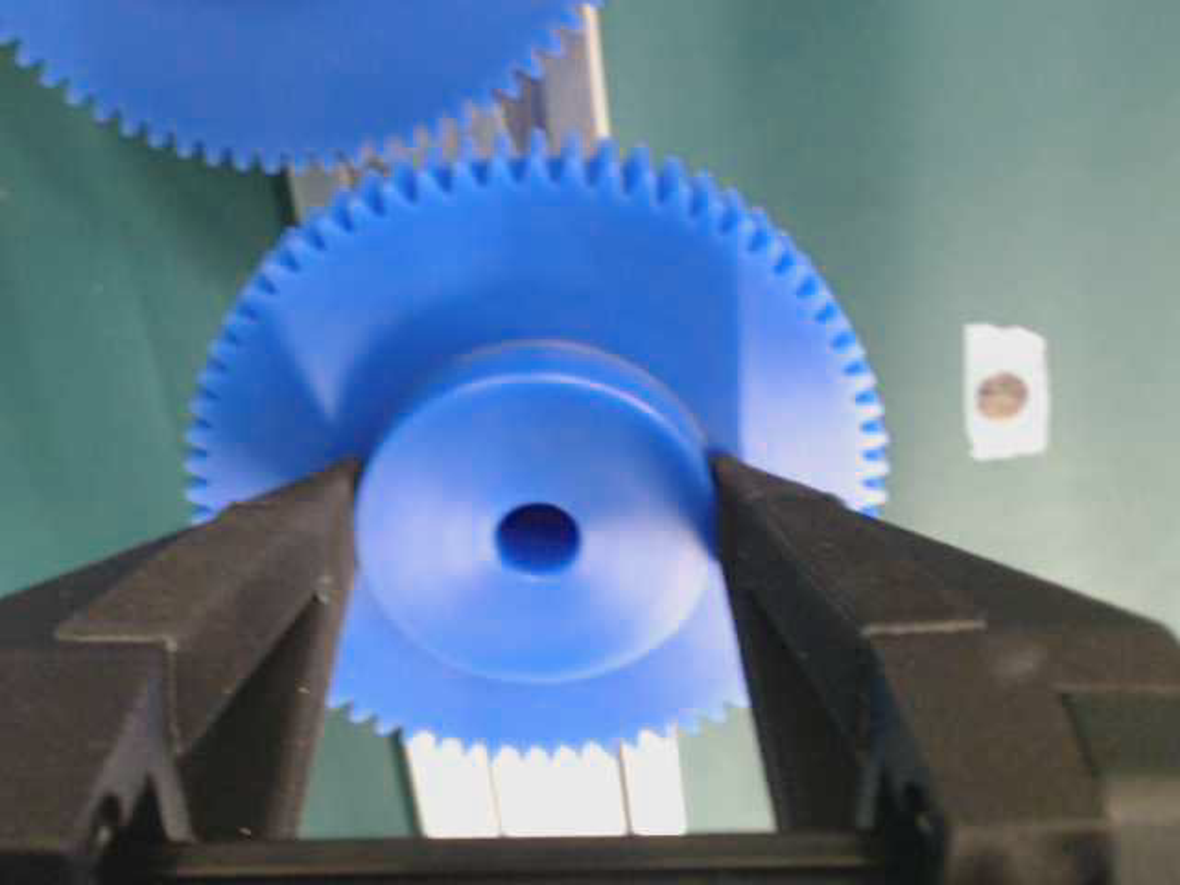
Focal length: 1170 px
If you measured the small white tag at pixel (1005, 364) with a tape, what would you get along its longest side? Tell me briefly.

Judging from the image, the small white tag at pixel (1005, 364) is about 3.1 centimetres long.

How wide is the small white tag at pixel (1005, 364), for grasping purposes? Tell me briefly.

The width of the small white tag at pixel (1005, 364) is 1.9 centimetres.

